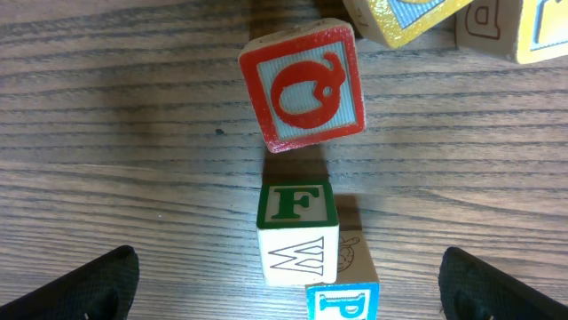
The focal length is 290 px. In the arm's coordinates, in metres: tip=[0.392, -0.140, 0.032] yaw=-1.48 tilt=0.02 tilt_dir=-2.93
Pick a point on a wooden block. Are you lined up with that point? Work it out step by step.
Wooden block: at (298, 61)
Spot straight below the gripper: (282, 243)
Gap right in the picture ≈ 0.004 m
Gap up in the picture ≈ 0.063 m
Picture right, in the arm's axes = (cos(yaw), sin(yaw)) = (cos(-1.48), sin(-1.48)) = (0.091, -0.996)
Picture up, in the arm's axes = (-sin(yaw), cos(yaw)) = (0.996, 0.091)
Move = gap right × picture right + gap up × picture up = 0.004 × (0.091, -0.996) + 0.063 × (0.996, 0.091) = (0.063, 0.002) m
New position = tip + move = (0.392, -0.140) + (0.063, 0.002) = (0.455, -0.138) m
Distance to move = √(0.063² + 0.002²) = 0.063 m
Lined up (within 0.02 m)? 0.063 ≥ 0.02, so no
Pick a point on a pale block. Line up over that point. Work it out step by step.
Pale block: at (296, 219)
Spot straight below the gripper: (282, 243)
Gap right in the picture ≈ 0.006 m
Gap up in the picture ≈ 0.008 m
Picture right, in the arm's axes = (cos(yaw), sin(yaw)) = (cos(-1.48), sin(-1.48)) = (0.091, -0.996)
Picture up, in the arm's axes = (-sin(yaw), cos(yaw)) = (0.996, 0.091)
Move = gap right × picture right + gap up × picture up = 0.006 × (0.091, -0.996) + 0.008 × (0.996, 0.091) = (0.009, -0.005) m
New position = tip + move = (0.392, -0.140) + (0.009, -0.005) = (0.401, -0.145) m
Distance to move = √(0.009² + (-0.005)²) = 0.010 m
Lined up before the move (within 0.02 m)? 0.010 < 0.02, so yes
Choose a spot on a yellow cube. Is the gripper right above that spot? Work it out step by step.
Yellow cube: at (391, 21)
Spot straight below the gripper: (282, 243)
Gap right in the picture ≈ 0.026 m
Gap up in the picture ≈ 0.072 m
Picture right, in the arm's axes = (cos(yaw), sin(yaw)) = (cos(-1.48), sin(-1.48)) = (0.091, -0.996)
Picture up, in the arm's axes = (-sin(yaw), cos(yaw)) = (0.996, 0.091)
Move = gap right × picture right + gap up × picture up = 0.026 × (0.091, -0.996) + 0.072 × (0.996, 0.091) = (0.074, -0.019) m
New position = tip + move = (0.392, -0.140) + (0.074, -0.019) = (0.466, -0.159) m
Distance to move = √(0.074² + (-0.019)²) = 0.076 m
Lined up (within 0.02 m)? 0.076 ≥ 0.02, so no
